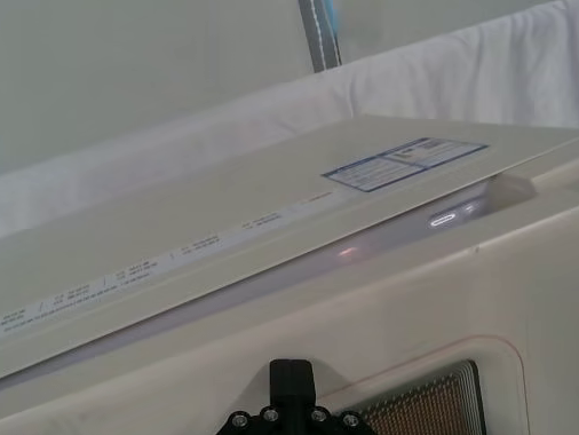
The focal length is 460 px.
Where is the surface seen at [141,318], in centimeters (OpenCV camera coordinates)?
(-6.4, 4.4, 19.3)

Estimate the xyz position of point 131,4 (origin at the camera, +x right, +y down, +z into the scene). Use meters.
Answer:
(-0.246, -0.332, 0.683)

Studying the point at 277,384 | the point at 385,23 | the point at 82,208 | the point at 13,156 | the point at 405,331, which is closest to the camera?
the point at 277,384

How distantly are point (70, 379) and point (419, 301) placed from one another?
0.459ft

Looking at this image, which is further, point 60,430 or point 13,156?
point 13,156

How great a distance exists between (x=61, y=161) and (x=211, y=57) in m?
0.354

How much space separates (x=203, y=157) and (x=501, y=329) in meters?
0.383

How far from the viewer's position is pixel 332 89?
21.84 inches

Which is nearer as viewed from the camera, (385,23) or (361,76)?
(361,76)

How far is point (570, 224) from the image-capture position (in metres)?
0.194

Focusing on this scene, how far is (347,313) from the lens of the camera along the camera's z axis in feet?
0.589

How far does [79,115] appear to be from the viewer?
0.692 meters

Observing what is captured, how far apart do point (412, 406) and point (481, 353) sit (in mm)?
37

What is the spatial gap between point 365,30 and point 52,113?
1.799ft

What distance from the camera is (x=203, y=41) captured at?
2.387 feet

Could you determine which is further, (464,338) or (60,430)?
(464,338)

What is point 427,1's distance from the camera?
33.02 inches

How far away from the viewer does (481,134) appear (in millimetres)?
333

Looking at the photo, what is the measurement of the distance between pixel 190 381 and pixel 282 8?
0.718 meters

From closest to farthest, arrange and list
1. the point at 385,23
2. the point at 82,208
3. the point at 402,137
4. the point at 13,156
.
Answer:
the point at 402,137
the point at 82,208
the point at 13,156
the point at 385,23

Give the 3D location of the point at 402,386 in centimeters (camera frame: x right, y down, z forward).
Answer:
(4.6, 7.0, 19.1)

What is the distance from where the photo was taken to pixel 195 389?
0.564 feet

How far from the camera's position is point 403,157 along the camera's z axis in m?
0.327
